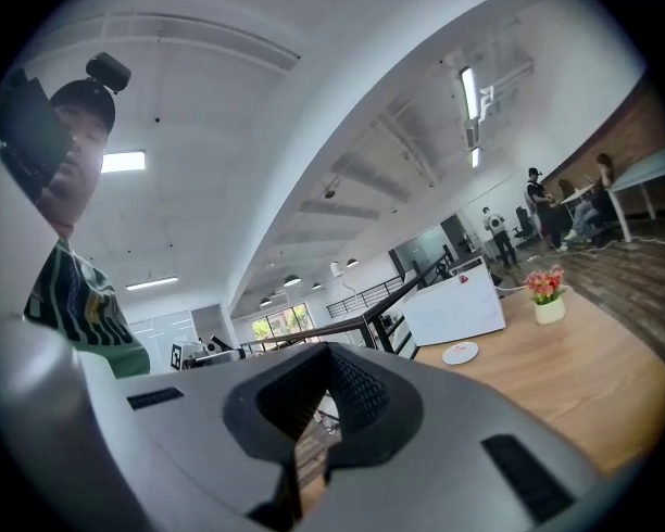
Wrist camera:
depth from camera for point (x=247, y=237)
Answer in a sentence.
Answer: Its depth is about 2.34 meters.
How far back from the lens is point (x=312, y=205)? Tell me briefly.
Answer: 4.32 meters or so.
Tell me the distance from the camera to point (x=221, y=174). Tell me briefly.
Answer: Approximately 2.22 meters.
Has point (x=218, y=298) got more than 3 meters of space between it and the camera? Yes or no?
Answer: yes
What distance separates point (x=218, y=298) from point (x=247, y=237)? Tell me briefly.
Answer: Around 3.17 meters.
